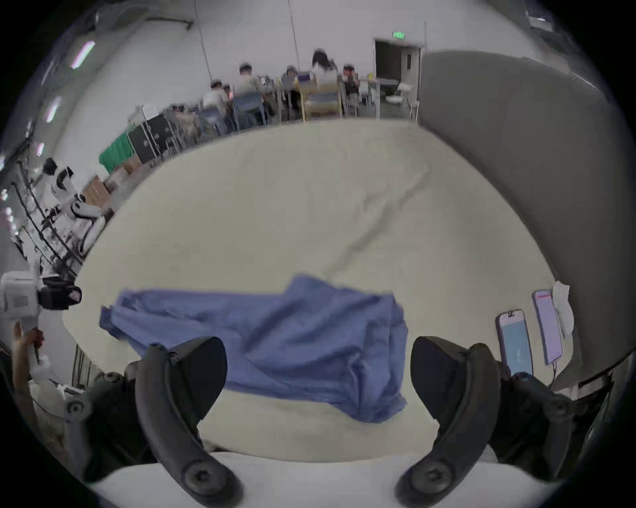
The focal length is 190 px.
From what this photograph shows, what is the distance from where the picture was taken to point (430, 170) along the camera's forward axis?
0.518m

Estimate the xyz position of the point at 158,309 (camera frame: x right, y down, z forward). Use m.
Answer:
(-0.346, 0.121, 0.303)

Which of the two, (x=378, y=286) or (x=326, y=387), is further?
(x=378, y=286)

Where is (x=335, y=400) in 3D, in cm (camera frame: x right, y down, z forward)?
(2.3, 18.9, 19.6)

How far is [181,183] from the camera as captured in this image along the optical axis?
27.50 inches

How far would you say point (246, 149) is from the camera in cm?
79.4

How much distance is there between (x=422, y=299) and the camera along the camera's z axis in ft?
0.903

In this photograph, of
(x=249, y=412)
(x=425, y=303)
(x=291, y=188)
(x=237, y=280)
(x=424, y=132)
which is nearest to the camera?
(x=249, y=412)

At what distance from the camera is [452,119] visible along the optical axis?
58.1 centimetres

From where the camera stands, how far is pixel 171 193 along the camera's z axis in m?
0.649

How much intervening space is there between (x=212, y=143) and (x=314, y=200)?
1.247m

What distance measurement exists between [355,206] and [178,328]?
1.520 ft

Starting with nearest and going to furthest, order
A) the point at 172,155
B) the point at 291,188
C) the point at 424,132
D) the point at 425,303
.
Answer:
the point at 425,303, the point at 291,188, the point at 424,132, the point at 172,155

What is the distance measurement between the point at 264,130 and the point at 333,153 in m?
0.734

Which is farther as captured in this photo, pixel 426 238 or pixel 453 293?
pixel 426 238

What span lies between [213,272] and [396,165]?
1.984 feet

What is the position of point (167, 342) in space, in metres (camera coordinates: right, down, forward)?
(-0.292, 0.172, 0.263)

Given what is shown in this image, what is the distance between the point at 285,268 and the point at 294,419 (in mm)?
252

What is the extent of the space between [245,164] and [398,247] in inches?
25.53

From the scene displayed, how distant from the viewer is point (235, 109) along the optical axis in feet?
7.170

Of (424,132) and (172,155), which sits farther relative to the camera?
(172,155)

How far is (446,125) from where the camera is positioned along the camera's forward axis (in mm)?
646

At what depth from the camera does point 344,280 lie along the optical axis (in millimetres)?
313
